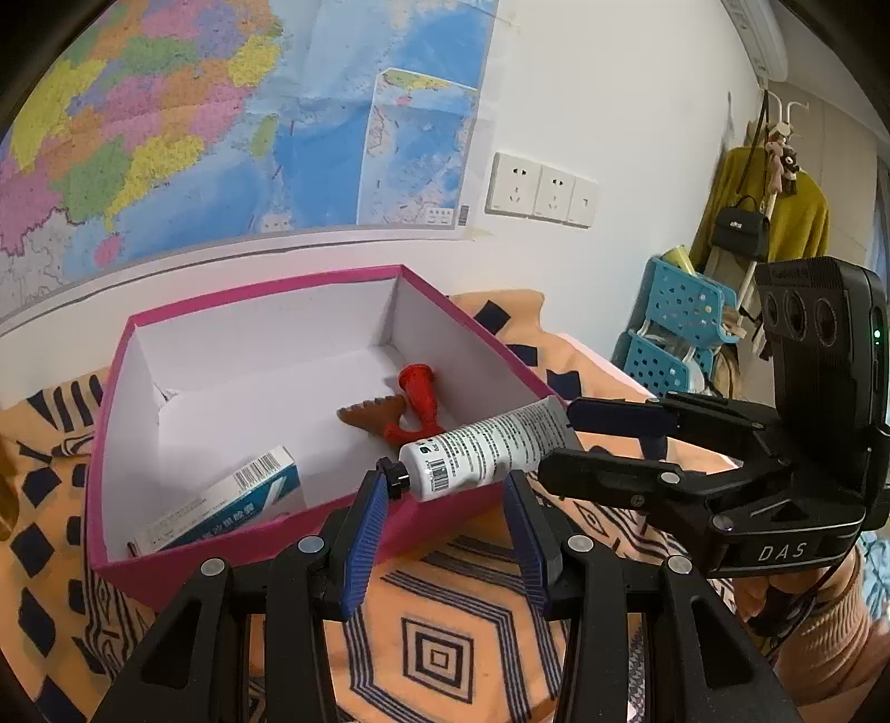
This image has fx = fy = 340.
> Compared with panning left, does panning the camera right carry more or less chance of the pink box at <214, 380> blocking the middle of the view?
less
> If an object at the centre and the pink box at <214, 380> were listed from left to right, would the pink box at <214, 380> be listed before or after the centre object?
before
